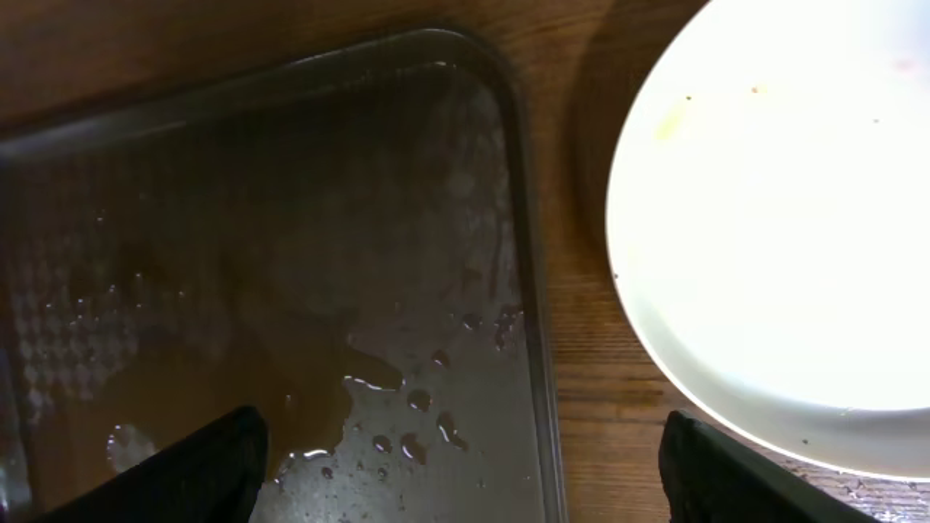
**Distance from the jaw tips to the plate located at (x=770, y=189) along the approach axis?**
Approx. 0.105 m.

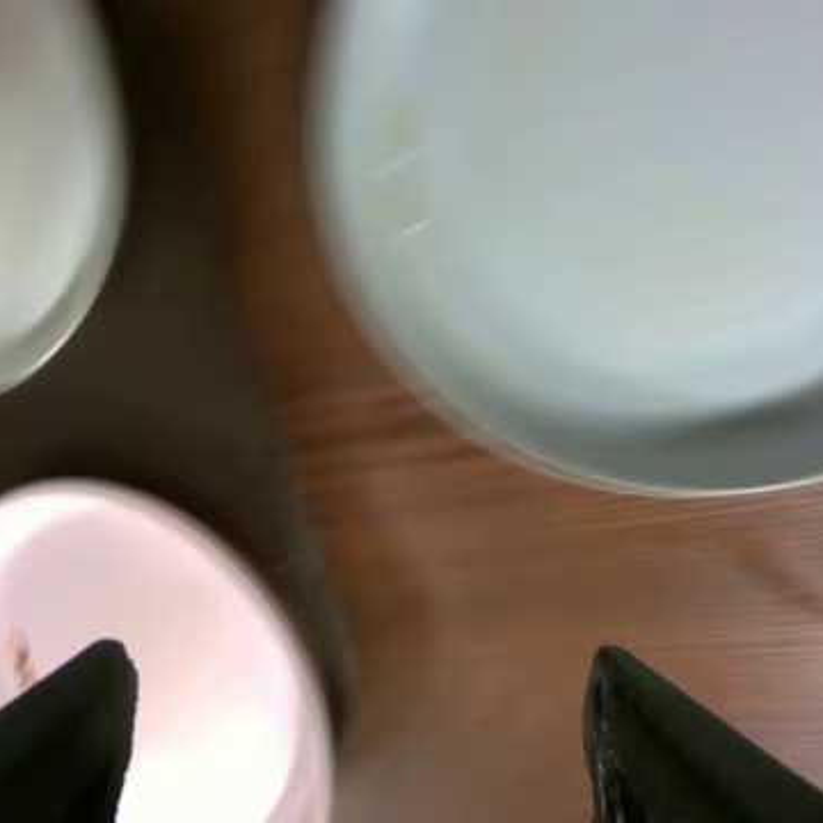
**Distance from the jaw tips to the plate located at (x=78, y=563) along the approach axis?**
Approx. 0.175 m.

